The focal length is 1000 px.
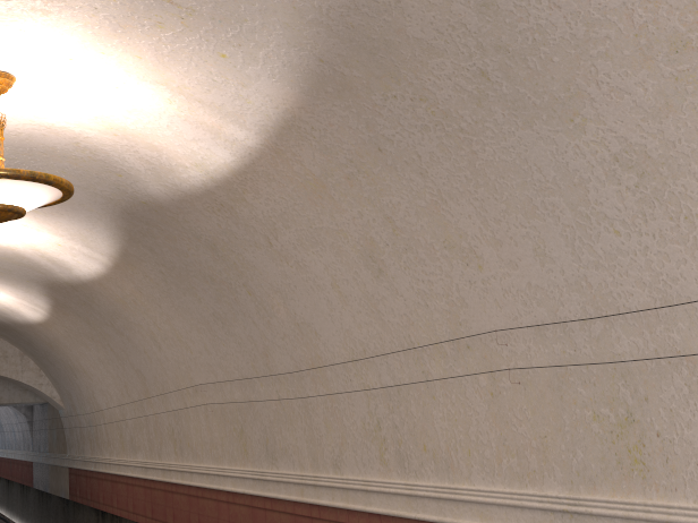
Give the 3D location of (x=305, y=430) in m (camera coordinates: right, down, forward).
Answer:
(-0.39, 1.51, 8.91)

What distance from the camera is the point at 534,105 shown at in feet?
15.4

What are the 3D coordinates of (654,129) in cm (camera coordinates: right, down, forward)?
(126, -55, 426)

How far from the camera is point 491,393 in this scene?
243 inches

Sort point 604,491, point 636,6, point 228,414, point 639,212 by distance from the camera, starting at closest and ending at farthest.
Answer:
point 636,6
point 639,212
point 604,491
point 228,414

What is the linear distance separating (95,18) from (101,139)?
208 cm

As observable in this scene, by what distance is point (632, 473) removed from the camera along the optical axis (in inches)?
201

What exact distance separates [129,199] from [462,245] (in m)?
3.89

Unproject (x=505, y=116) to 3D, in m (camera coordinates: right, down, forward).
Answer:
(0.75, -0.69, 4.87)

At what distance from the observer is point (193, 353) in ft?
36.6

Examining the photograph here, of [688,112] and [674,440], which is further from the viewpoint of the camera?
[674,440]

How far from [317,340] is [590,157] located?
3911 mm

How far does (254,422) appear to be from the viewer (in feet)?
33.1

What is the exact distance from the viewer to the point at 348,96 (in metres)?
5.54

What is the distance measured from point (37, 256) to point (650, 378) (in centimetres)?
877

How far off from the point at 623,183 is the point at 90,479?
15872mm

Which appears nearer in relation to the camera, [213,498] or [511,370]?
[511,370]

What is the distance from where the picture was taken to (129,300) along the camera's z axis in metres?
11.7

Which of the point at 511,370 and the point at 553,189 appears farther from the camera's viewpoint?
the point at 511,370

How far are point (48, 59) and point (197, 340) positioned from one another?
16.8 feet

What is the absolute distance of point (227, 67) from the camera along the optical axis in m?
5.82

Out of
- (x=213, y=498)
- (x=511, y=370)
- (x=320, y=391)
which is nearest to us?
(x=511, y=370)

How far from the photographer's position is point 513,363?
588 cm
